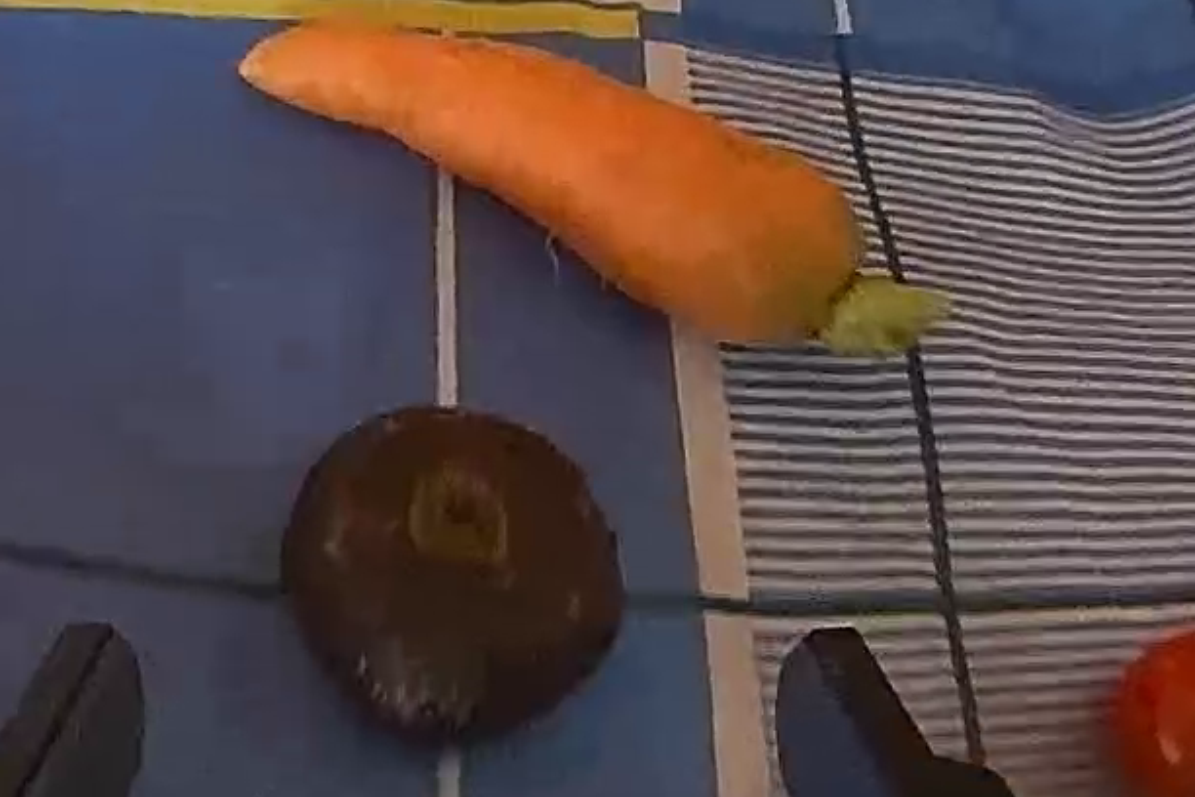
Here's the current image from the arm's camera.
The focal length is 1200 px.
Q1. I'd like to know the width of the carrot @ (709, 221). Report lengths in inches.
A1. That'd be about 1.0 inches.

Q2. Could you tell me how long the carrot @ (709, 221) is in the real world, in inches?
A2. 4.4 inches or so.

Q3. gripper aperture needed for the dark fruit @ (448, 555), in inches?
A3. My estimate is 1.6 inches.

Q4. Need to know the nearer one: the dark fruit @ (448, 555) or the carrot @ (709, 221).
A4. Looks like the dark fruit.

Q5. Estimate how far the carrot @ (709, 221) lies from the dark fruit @ (448, 555) in the physical scene. Report lengths in inches.
A5. They're about 2.5 inches apart.

